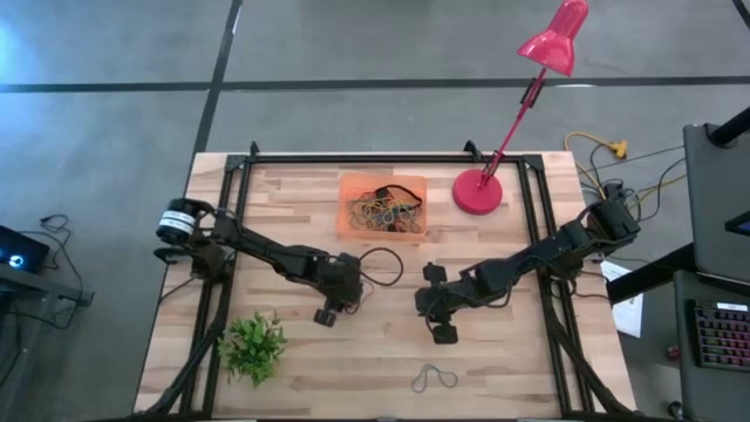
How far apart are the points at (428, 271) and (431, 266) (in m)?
0.015
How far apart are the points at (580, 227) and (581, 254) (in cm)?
17.4
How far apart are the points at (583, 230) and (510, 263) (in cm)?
14.4
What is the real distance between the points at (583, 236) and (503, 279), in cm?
16.6
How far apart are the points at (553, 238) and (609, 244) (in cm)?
9.0
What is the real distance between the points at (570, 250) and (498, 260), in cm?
13.4
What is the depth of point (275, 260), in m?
0.762
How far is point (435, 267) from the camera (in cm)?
92.0
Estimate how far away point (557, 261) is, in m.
0.889
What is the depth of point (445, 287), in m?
0.758
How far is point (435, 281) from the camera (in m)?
0.919
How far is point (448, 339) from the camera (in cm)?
84.1
